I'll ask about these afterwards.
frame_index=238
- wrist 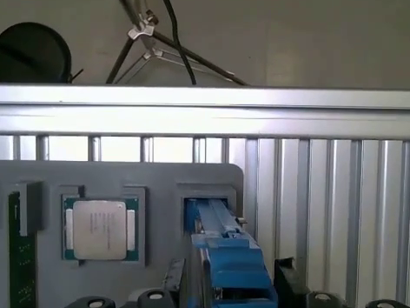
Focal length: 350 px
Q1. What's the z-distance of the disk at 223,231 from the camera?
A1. 158 mm

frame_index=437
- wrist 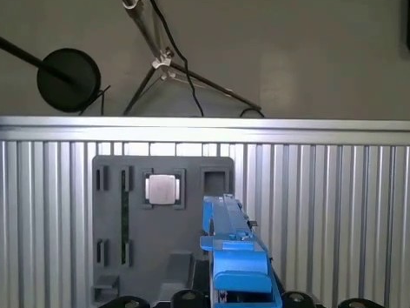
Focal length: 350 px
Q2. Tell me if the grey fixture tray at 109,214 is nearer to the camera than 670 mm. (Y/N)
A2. Y

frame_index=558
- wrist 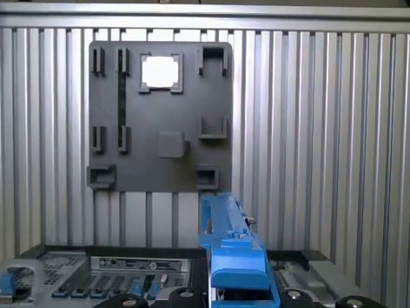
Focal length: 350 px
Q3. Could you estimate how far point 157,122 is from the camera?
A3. 496 mm

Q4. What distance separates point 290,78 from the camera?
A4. 518 mm

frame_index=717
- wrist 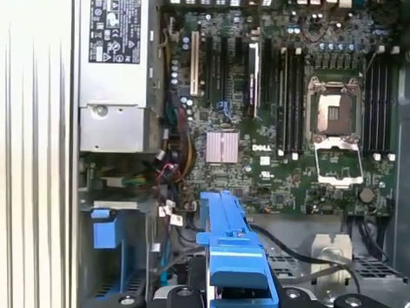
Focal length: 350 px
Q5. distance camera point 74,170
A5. 338 mm

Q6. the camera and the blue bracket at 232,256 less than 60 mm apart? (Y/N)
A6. N

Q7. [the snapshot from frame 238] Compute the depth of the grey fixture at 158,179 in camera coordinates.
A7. 245 mm

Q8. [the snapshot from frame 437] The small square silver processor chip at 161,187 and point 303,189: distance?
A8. 210 mm

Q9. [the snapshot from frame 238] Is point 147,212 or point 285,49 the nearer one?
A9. point 147,212

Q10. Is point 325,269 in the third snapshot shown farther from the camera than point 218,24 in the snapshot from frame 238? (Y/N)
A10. N

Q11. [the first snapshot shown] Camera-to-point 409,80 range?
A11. 1088 mm

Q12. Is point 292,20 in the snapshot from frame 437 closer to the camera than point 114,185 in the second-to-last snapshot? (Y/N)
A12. N

